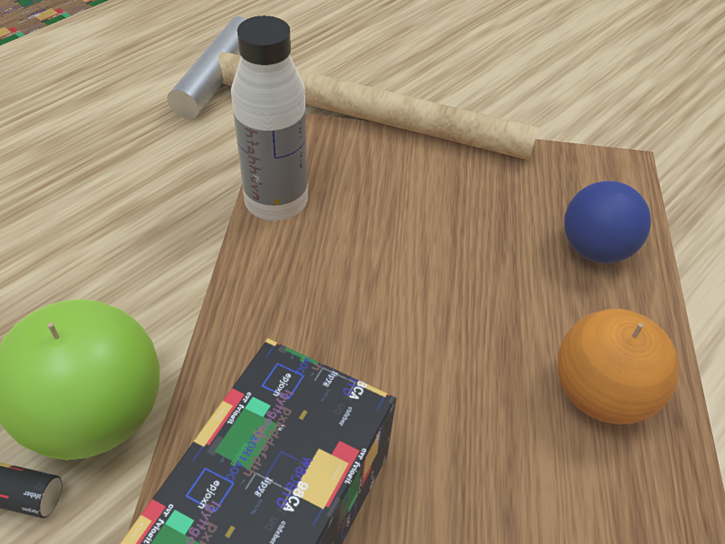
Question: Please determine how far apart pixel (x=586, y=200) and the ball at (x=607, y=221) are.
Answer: 0.8 in

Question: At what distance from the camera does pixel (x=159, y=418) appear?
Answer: 15.6 in

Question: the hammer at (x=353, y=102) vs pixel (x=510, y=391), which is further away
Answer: the hammer at (x=353, y=102)

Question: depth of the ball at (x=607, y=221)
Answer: 17.4 in

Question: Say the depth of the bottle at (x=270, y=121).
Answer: 16.8 in

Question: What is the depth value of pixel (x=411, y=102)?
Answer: 21.4 in

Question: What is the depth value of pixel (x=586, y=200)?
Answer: 17.8 in

